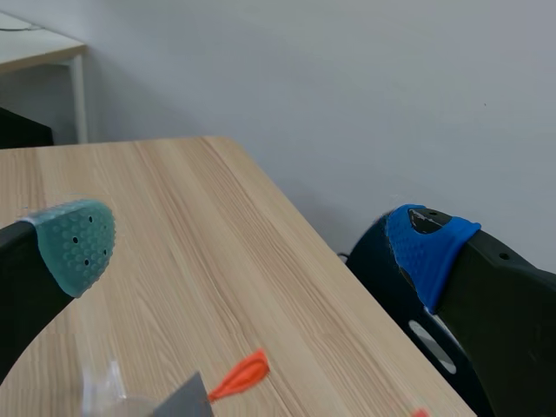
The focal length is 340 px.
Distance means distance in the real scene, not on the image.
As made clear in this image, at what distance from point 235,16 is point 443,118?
1.973ft

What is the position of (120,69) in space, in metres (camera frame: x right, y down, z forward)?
(-0.518, -0.435, 1.069)

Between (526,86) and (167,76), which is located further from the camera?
(167,76)

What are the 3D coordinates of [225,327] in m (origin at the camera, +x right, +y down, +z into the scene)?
(-0.075, 0.154, 0.435)

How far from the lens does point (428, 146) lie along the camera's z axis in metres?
0.926

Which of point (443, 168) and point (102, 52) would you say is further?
point (102, 52)

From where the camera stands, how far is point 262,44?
2.946ft

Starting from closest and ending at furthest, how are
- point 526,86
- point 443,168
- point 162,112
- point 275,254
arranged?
point 275,254 → point 526,86 → point 443,168 → point 162,112

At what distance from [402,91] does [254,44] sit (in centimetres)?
41.0

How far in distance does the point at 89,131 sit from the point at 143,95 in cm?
32.1

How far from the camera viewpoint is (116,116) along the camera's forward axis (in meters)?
1.178

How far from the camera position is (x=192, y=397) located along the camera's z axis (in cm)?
25.3

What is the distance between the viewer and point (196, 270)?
49.2cm

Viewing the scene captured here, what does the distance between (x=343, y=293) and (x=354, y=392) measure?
14.9 cm

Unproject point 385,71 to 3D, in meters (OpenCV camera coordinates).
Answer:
(0.256, -0.341, 0.852)

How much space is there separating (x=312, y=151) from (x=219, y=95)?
1.067 ft

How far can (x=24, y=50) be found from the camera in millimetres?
916

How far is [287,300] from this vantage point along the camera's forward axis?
1.616ft

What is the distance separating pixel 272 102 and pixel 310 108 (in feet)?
0.370

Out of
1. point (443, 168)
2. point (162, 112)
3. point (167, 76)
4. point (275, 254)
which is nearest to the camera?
point (275, 254)

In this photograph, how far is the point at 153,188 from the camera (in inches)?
23.98

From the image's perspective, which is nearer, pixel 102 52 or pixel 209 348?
pixel 209 348

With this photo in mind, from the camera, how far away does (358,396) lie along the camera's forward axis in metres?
0.407
